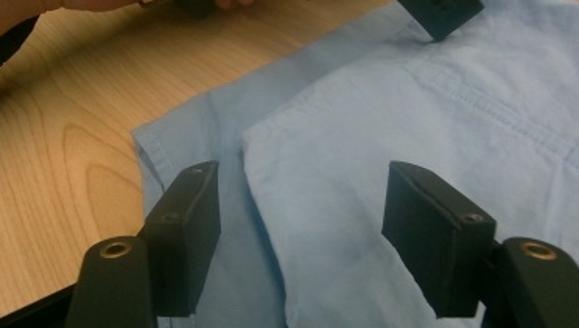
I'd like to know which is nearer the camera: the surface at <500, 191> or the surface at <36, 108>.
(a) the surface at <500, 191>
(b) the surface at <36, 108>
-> (a) the surface at <500, 191>
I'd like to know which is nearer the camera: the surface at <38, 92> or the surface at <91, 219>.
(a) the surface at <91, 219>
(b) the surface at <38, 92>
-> (a) the surface at <91, 219>
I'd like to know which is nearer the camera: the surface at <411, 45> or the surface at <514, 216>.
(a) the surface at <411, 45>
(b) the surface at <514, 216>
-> (b) the surface at <514, 216>
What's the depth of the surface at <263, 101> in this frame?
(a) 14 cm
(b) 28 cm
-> (a) 14 cm
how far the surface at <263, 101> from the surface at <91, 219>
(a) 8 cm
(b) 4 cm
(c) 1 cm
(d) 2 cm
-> (a) 8 cm
